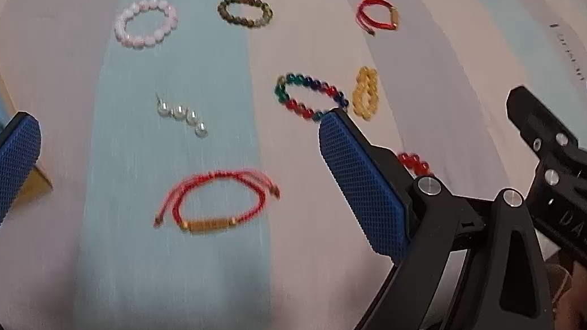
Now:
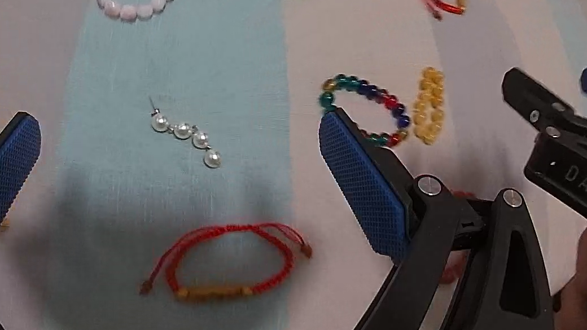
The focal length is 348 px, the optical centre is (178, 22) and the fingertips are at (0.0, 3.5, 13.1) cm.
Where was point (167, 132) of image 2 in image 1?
[168, 115]
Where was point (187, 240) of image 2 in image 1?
[186, 185]
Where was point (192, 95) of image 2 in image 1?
[185, 91]
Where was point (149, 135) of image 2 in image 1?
[156, 117]
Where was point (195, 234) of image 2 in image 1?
[191, 181]
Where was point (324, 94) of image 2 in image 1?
[278, 86]
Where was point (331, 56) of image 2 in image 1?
[283, 62]
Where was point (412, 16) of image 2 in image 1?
[350, 33]
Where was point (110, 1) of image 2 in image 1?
[126, 34]
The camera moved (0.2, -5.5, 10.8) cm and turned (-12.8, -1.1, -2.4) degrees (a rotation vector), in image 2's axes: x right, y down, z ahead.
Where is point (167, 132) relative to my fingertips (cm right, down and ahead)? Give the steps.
Match in image 1: (168, 115)
Lens distortion: small
Without the rotation = (168, 115) rotated by (12.8, 1.1, 2.4) degrees = (173, 35)
Parallax in y = 35 − 132 = -97 px
Pixels from centre = 35 − 22 = 13 px
Depth = (focal length × move down − pixels from centre × move ahead) ÷ parallax = (348 × (-5.5) − 13 × 10.8) ÷ (-97) = (-1914 − 140.4) ÷ (-97) = -2054.4 ÷ (-97) = 21.2 cm
Right of the camera ≈ -0.7 cm
Down from the camera ≈ 7.0 cm
Offset = (right, down, depth) − fingertips = (-0.7, 7.0, 21.2) − (0.0, 3.5, 13.1) = (-0.7, 3.5, 8.1) cm
If I closed now, would that point be between the fingertips? no
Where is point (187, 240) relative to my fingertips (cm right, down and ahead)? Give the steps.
Match in image 1: (186, 185)
Lens distortion: too large to triangulate
Depth by eye ≈ 17.1 cm
Right of the camera ≈ 0.5 cm
Down from the camera ≈ 12.5 cm
Offset = (right, down, depth) − fingertips = (0.5, 12.5, 17.1) − (0.0, 3.5, 13.1) = (0.5, 9.0, 4.0) cm
If I closed now, would that point be between the fingertips? no
